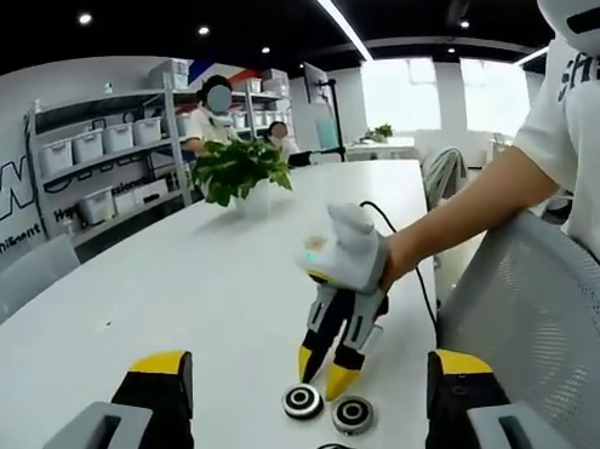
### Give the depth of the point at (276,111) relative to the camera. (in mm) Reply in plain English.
The camera is 4416 millimeters from the point at (276,111).

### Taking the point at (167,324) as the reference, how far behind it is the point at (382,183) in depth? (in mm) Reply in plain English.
About 734 millimeters.

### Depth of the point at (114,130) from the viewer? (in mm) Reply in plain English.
About 1693 millimeters from the camera.

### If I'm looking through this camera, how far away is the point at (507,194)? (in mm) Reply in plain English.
It's roughly 226 millimeters from the lens.

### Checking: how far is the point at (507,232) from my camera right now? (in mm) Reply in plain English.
It's 237 millimeters away.

